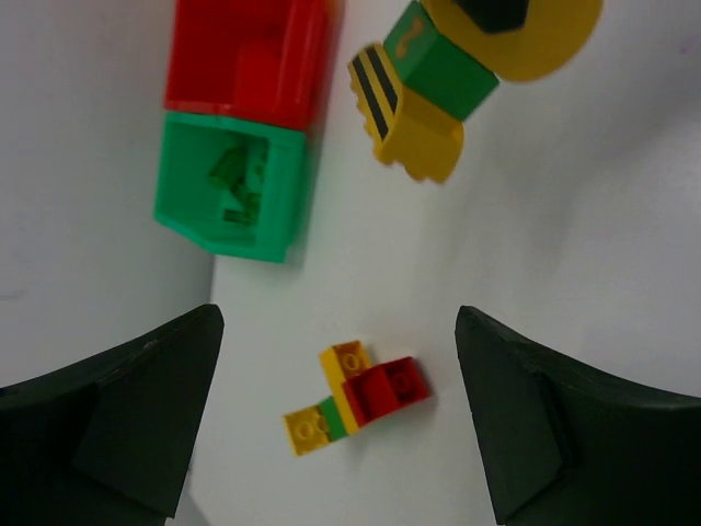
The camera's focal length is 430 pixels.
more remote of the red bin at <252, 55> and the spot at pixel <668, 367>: red bin at <252, 55>
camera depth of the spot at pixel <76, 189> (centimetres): 48.8
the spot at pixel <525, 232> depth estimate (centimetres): 26.1
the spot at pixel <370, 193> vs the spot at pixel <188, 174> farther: spot at pixel <188, 174>
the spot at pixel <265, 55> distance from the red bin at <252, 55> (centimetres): 2.7
